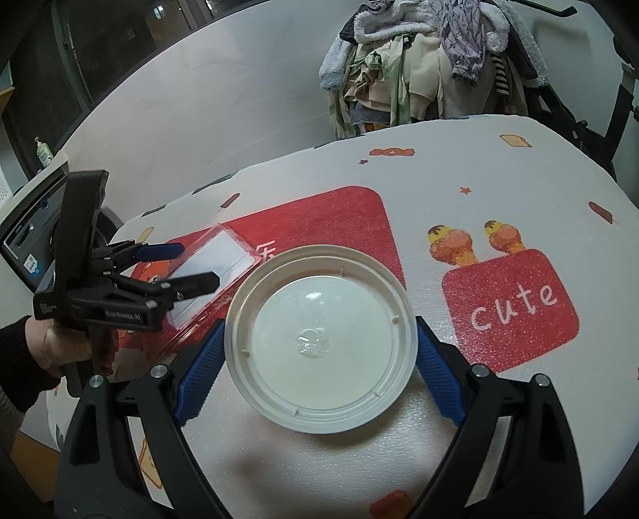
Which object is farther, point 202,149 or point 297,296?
point 202,149

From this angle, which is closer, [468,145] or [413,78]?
[468,145]

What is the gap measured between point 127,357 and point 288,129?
1.01 meters

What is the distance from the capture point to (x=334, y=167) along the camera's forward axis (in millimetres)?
306

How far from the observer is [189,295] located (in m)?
0.17

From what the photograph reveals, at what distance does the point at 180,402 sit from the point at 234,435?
0.09 m

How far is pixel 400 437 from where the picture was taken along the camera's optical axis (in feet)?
0.32

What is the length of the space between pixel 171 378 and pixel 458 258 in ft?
0.59

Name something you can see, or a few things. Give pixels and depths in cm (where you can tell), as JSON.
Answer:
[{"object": "pack", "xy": [212, 264], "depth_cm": 23.7}, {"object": "table", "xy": [500, 192], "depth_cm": 18.4}, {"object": "white round plastic lid", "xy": [319, 339], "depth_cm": 11.1}, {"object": "washing machine", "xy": [28, 231]}]

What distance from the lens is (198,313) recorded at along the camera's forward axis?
0.20 metres

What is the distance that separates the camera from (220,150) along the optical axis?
949 millimetres

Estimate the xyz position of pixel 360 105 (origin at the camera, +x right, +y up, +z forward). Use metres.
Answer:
(0.122, 0.457, 0.641)

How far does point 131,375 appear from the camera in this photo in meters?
0.17

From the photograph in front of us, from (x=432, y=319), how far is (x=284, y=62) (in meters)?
1.05

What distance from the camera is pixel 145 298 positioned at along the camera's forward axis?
127mm

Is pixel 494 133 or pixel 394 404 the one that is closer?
pixel 394 404

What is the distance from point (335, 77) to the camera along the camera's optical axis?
0.69m

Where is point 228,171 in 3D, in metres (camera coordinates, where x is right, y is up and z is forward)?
(-0.417, 0.384, 1.020)
